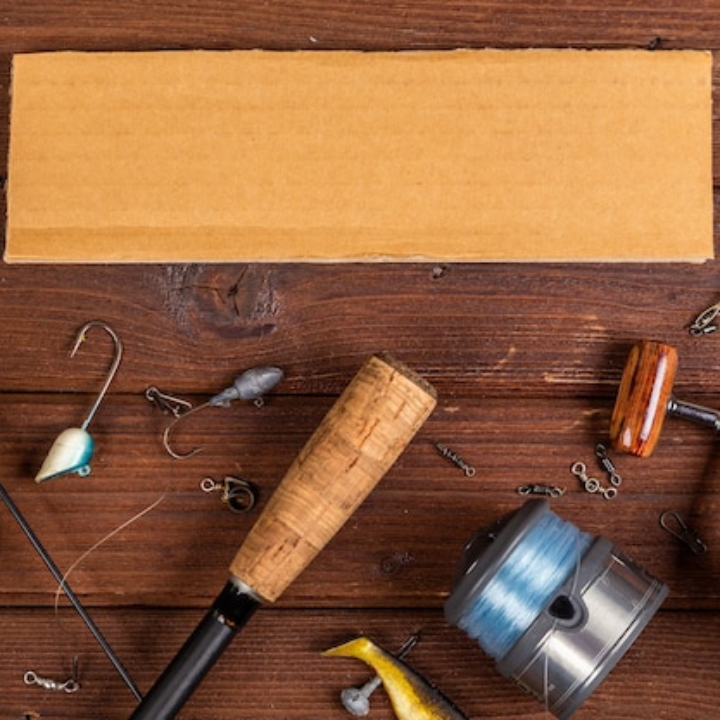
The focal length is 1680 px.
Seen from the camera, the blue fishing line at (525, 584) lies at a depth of 487 millimetres.
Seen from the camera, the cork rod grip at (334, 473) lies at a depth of 486 millimetres.
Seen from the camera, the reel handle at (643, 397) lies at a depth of 506 millimetres.
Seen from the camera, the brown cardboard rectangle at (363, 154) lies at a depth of 519 millimetres.
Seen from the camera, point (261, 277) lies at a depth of 525 millimetres.
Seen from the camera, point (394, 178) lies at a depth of 518 millimetres.
